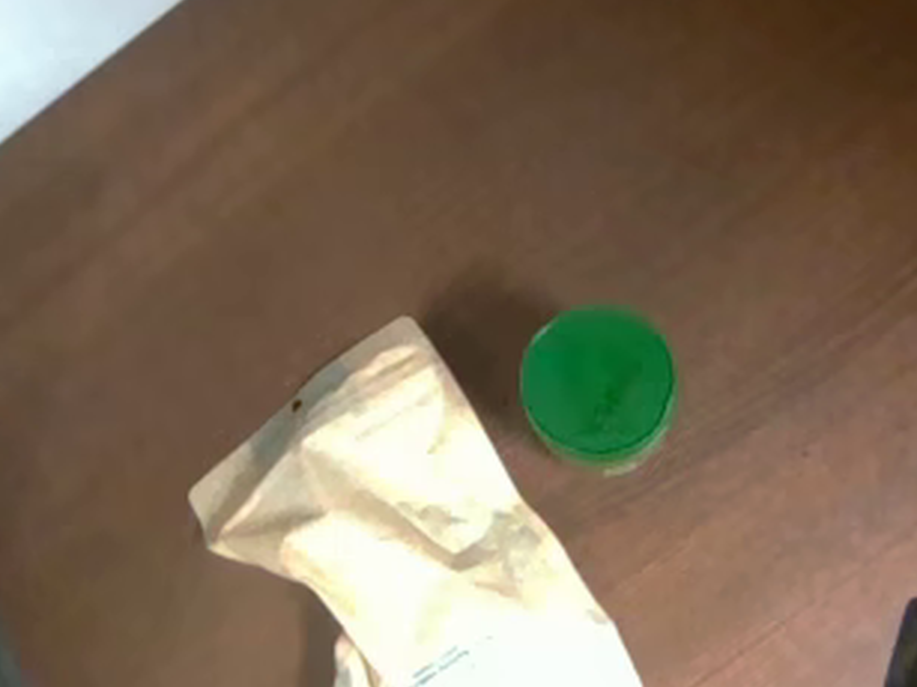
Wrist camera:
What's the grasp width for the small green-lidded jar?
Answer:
About 0.065 m
